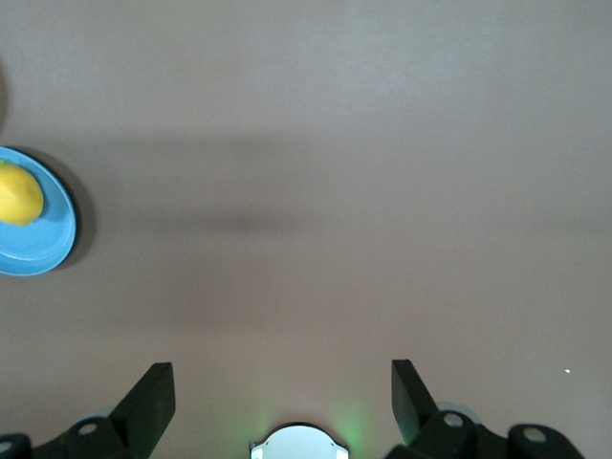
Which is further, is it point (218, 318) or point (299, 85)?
point (218, 318)

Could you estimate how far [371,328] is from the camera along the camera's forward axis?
62.4cm

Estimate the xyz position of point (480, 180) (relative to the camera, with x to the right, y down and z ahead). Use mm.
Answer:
(249, -74, 534)

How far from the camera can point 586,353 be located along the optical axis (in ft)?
2.09

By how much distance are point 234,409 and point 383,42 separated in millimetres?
661

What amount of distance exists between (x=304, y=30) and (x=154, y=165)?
27.9 cm

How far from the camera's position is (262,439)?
717mm

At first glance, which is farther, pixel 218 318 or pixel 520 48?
pixel 218 318

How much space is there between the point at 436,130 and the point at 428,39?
11.6 centimetres

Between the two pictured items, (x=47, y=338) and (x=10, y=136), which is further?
(x=47, y=338)

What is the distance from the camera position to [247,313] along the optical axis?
2.023 ft

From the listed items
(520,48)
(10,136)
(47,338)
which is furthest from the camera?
(47,338)

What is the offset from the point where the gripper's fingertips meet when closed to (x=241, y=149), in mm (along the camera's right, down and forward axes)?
(-84, -175, 359)

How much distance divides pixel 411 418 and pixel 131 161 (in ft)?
1.73

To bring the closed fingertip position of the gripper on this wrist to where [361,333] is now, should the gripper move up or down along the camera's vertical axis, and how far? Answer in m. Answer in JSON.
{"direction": "down", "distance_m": 0.114}

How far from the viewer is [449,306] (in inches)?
23.94

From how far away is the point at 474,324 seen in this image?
61.9cm

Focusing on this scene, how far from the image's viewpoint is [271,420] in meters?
0.70

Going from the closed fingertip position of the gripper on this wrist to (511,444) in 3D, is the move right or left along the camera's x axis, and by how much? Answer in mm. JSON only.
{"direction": "right", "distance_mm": 65}

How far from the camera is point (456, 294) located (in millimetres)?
599

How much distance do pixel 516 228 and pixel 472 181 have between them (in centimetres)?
10.7

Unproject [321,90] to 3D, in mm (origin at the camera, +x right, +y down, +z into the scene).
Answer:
(18, -188, 494)

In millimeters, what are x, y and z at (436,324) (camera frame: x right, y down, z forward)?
(215, 158, 620)

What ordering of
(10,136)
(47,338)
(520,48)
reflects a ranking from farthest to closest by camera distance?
(47,338), (10,136), (520,48)

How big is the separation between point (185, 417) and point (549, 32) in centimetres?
84.8

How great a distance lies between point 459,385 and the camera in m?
0.67

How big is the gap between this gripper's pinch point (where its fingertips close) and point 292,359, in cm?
51.3
